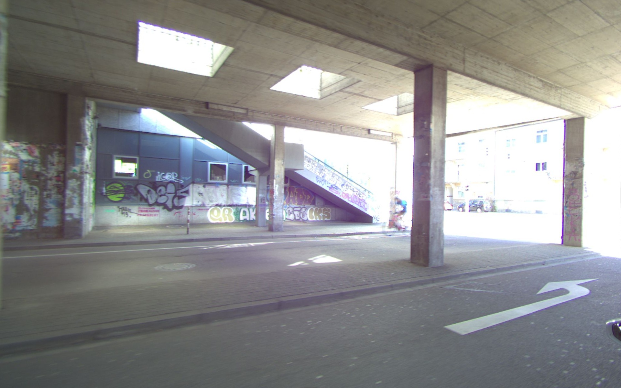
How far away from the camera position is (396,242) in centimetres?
1033

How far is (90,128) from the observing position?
11981mm

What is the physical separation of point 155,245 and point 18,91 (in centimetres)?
619

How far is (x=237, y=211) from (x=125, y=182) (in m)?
5.21

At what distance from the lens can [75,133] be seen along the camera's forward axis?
10.2 m

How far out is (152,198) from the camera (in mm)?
14626

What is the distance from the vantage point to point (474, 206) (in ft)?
143

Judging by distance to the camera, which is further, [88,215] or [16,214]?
[88,215]

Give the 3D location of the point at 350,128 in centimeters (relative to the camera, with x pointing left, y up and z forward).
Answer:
(-186, 323, 1568)

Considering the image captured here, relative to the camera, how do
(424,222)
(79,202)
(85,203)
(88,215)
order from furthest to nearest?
(88,215) > (85,203) > (79,202) > (424,222)

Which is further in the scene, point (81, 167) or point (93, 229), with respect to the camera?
point (93, 229)

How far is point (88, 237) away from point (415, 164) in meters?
9.80

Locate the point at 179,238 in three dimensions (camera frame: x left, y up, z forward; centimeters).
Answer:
(452, -136, 1078)

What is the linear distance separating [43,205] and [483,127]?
17537 millimetres

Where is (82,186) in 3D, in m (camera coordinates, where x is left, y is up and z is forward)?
(7.72, 0.31, 10.70)

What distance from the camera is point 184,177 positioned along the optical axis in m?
15.3

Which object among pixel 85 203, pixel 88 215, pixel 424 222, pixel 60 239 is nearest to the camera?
pixel 424 222

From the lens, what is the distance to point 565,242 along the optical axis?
1041 centimetres

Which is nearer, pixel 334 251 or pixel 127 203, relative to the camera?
pixel 334 251

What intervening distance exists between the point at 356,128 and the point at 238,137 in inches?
232

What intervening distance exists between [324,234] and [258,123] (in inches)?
287

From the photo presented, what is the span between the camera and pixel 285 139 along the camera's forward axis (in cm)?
1455

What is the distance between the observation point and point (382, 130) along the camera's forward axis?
16.7 metres
